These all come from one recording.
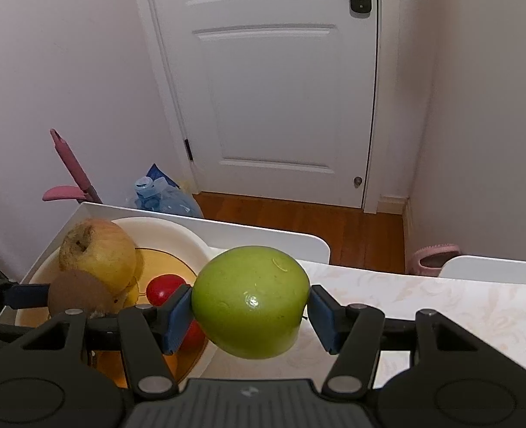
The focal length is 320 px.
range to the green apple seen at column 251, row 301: 11.6cm
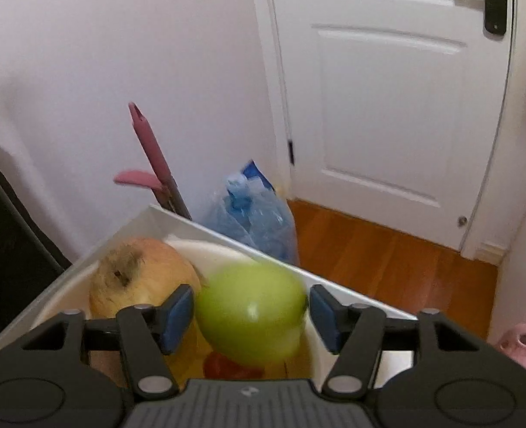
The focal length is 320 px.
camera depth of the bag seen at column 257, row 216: 82.2cm
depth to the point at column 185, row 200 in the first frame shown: 94.3cm
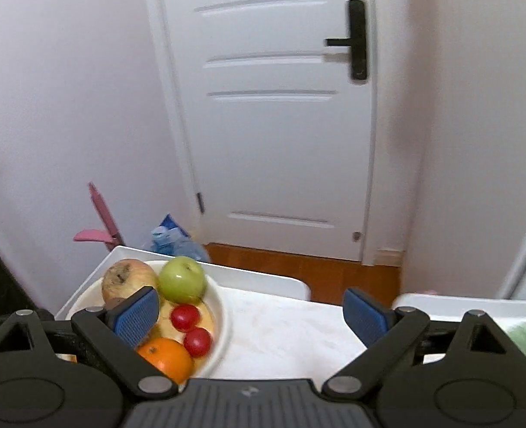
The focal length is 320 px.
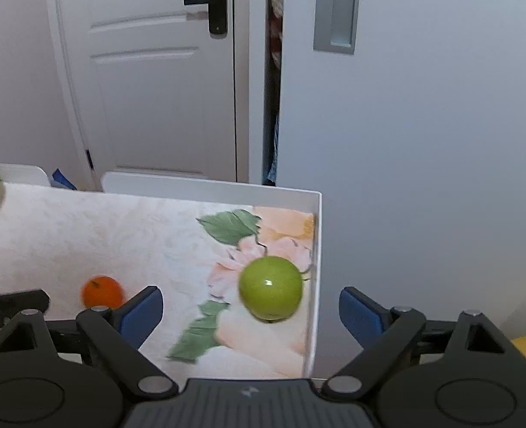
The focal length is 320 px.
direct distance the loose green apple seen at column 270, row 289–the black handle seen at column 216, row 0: 105.6cm
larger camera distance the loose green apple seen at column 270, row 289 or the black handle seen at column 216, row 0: the black handle
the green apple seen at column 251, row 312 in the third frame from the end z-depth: 11.7cm
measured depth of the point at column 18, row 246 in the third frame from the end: 43.7cm
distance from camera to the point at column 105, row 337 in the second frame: 8.4cm
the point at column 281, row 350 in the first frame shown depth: 12.5cm
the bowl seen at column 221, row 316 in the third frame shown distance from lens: 33.6cm
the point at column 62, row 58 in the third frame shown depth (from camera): 71.0cm
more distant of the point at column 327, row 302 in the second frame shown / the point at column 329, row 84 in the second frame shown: the point at column 329, row 84 in the second frame shown
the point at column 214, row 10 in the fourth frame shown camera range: 94.7cm
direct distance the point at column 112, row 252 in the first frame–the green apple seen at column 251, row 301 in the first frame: 17.3cm
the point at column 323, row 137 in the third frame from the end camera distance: 116.9cm
